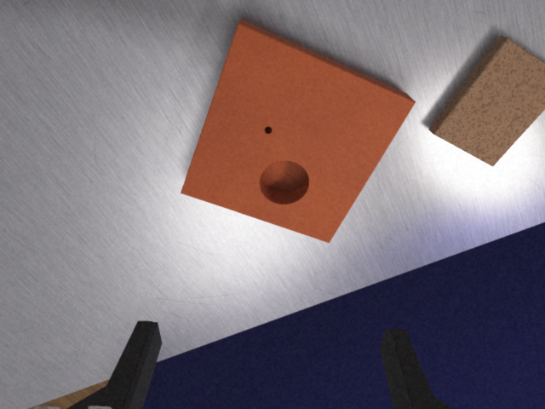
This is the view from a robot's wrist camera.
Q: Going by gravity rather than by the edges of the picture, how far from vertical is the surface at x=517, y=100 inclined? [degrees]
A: 90
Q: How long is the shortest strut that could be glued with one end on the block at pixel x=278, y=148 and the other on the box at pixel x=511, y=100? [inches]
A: 1.1
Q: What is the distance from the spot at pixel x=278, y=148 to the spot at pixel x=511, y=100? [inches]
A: 6.3
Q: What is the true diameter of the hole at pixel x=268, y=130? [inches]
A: 0.2
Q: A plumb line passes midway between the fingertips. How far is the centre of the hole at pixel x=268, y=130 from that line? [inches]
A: 0.6
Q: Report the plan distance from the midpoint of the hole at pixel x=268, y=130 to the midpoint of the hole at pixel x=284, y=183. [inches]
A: 1.6
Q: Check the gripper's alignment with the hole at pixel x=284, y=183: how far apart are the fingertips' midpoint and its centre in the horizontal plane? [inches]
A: 1.1
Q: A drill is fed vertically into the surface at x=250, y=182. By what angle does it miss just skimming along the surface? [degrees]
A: 90
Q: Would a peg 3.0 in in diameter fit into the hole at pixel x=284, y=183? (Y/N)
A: N.
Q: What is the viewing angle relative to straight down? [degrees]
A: 32
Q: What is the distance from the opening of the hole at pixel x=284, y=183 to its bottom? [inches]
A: 0.7
